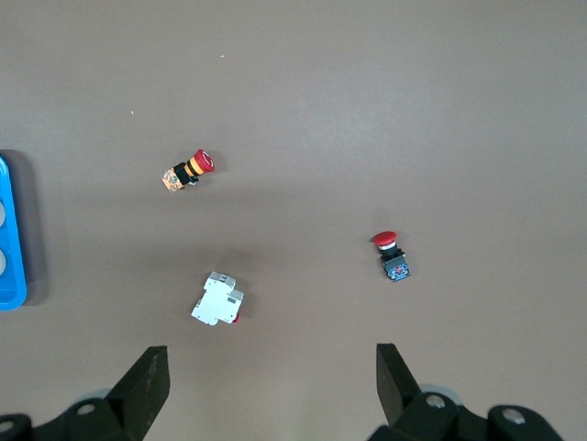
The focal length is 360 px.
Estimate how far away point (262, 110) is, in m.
0.56
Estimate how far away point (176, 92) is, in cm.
55.2
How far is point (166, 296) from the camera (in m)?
0.61
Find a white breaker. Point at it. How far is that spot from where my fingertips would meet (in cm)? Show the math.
Where the fingertips would meet: at (272, 351), depth ≈ 16.4 cm
White breaker: at (221, 302), depth ≈ 57.9 cm
Ahead = object depth - fingertip depth = 57.9 - 16.4 = 41.5 cm
Right of the fingertips ≈ -11.0 cm
Down from the fingertips ≈ 7.2 cm
Straight-line distance = √(ahead² + right² + down²) = √(41.5² + (-11.0)² + 7.2²) = 43.5 cm
